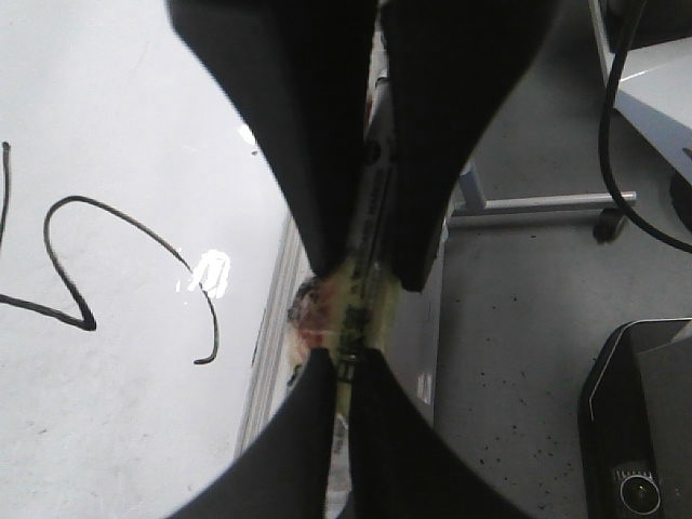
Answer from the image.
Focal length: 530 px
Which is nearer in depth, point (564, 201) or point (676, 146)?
Point (676, 146)

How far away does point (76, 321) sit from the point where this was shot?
22.4 cm

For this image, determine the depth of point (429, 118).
8.7 cm

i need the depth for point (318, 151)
10.3 cm

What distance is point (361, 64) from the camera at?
11.5 cm

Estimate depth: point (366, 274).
12.2 cm

